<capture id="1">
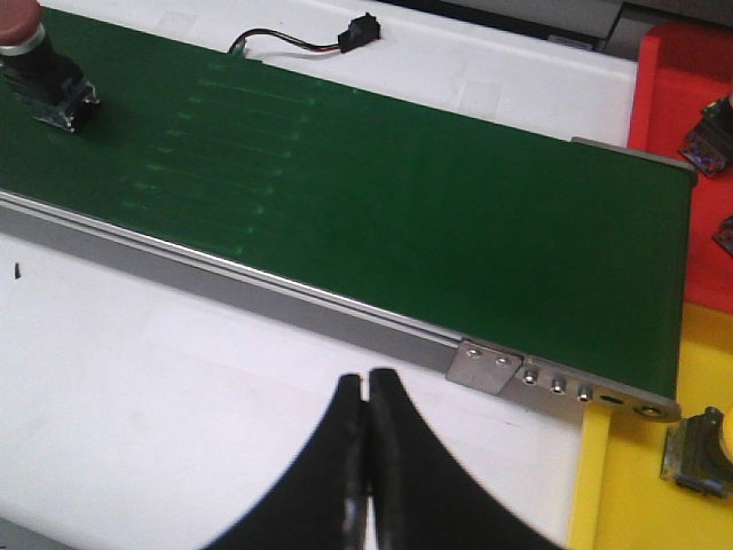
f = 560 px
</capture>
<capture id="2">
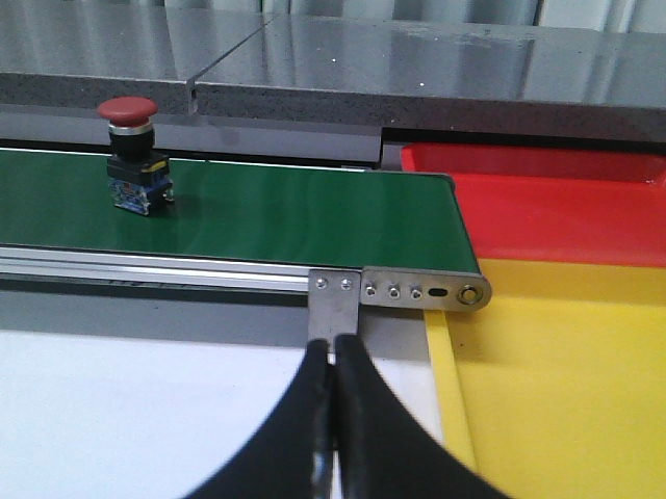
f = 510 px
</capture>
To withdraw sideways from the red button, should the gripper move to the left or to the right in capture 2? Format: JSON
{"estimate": "right"}
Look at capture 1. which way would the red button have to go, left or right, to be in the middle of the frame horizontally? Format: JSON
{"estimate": "right"}
